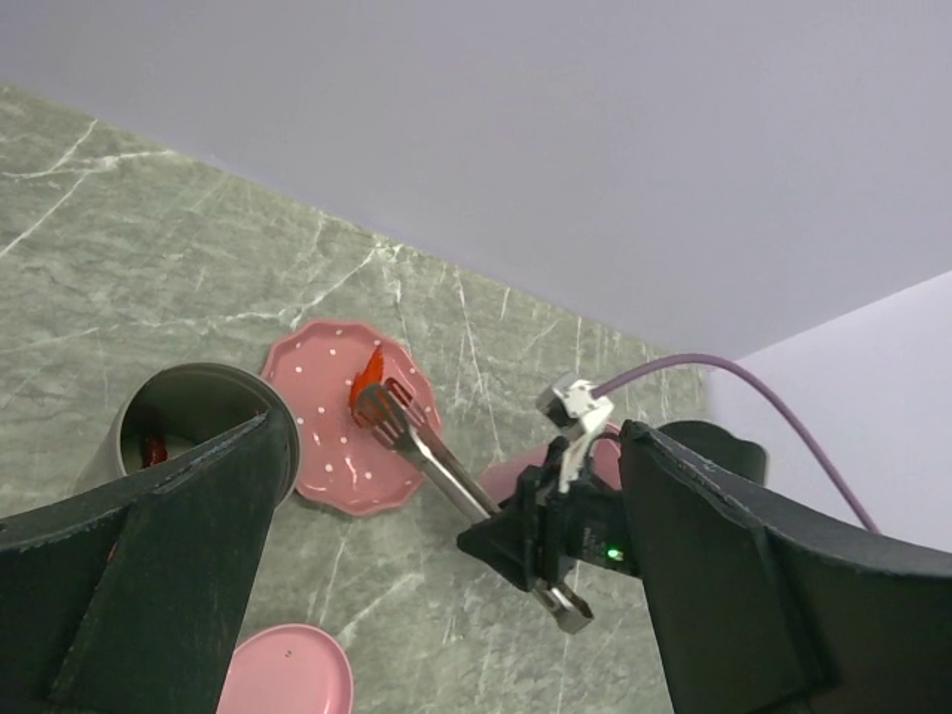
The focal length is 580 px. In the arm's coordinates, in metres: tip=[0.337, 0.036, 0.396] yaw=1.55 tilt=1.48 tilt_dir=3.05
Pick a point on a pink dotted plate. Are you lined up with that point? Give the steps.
Pink dotted plate: pixel (335, 448)
Spot straight below the gripper: (135, 616)
Gap right in the picture: about 0.124 m
Gap up in the picture: about 0.161 m
Picture right, in the arm's axes = (cos(yaw), sin(yaw)) = (cos(1.55), sin(1.55)) = (0.021, 1.000)
Picture up, in the arm's axes = (-sin(yaw), cos(yaw)) = (-1.000, 0.021)
Move = gap right * picture right + gap up * picture up = 0.124 * (0.021, 1.000) + 0.161 * (-1.000, 0.021) = (-0.158, 0.127) m
Target = tip + move = (0.337, 0.036) + (-0.158, 0.127) = (0.179, 0.163) m
Length of the move = sqrt((-0.158)^2 + 0.127^2) = 0.203 m
Lined up (within 0.02 m)? 0.203 >= 0.02, so no
